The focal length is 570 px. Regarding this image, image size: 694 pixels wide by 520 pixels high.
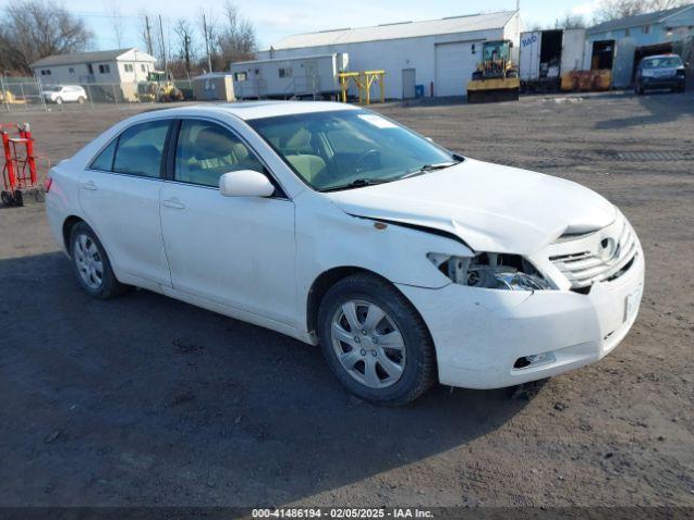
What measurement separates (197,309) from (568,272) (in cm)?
323

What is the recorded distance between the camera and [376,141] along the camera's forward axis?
431cm

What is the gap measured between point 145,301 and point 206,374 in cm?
169

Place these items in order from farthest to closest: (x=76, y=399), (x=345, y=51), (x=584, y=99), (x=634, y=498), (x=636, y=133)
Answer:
1. (x=345, y=51)
2. (x=584, y=99)
3. (x=636, y=133)
4. (x=76, y=399)
5. (x=634, y=498)

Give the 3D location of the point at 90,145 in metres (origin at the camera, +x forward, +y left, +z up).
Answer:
(5.28, 2.39, 1.07)

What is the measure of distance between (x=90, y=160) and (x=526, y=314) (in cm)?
414

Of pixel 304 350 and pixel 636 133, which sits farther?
pixel 636 133

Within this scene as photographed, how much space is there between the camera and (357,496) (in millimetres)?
2656

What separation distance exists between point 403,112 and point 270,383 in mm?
26767

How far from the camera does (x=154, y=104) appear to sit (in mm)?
48327

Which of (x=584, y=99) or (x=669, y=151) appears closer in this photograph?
(x=669, y=151)

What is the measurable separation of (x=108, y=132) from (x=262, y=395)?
3.01 m

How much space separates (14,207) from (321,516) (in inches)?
363

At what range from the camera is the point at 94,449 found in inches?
122

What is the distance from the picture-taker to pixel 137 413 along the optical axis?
341 centimetres

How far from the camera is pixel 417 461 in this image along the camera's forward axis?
113 inches

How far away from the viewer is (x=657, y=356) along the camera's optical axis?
374 centimetres

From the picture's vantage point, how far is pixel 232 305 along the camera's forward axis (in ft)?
13.0

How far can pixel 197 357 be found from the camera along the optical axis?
4.10 m

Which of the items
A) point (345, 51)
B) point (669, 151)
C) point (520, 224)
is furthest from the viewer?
point (345, 51)

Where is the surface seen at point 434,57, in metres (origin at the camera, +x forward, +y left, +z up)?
(45.41, -6.99, 16.29)

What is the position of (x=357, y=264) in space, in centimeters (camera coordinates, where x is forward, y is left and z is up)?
(314, -6, -3)

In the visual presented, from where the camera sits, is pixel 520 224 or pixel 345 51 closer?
pixel 520 224
